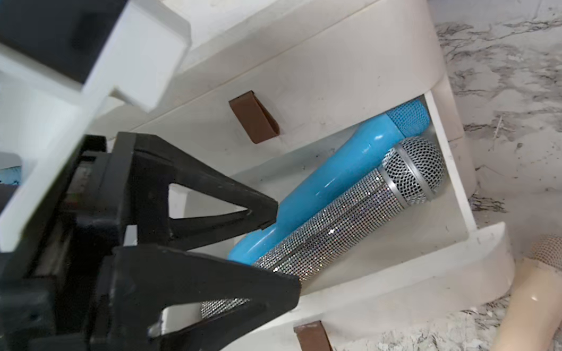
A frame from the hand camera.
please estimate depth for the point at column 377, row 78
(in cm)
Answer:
24.1
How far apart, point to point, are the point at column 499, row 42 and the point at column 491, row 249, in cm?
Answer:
36.8
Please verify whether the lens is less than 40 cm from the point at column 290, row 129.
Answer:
Yep
